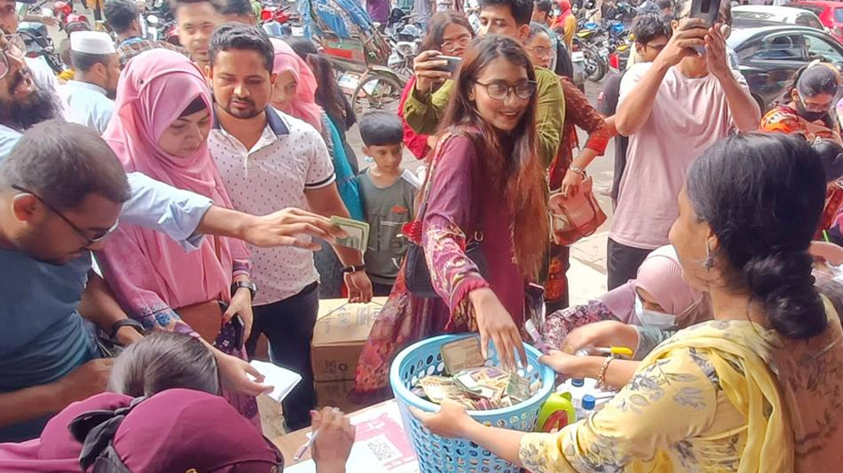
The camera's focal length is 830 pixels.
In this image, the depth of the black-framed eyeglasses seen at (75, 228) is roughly 135 cm.
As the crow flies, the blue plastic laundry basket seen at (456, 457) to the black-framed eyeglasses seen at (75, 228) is 73 cm.
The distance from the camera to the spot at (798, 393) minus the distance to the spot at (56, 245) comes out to -23 cm.
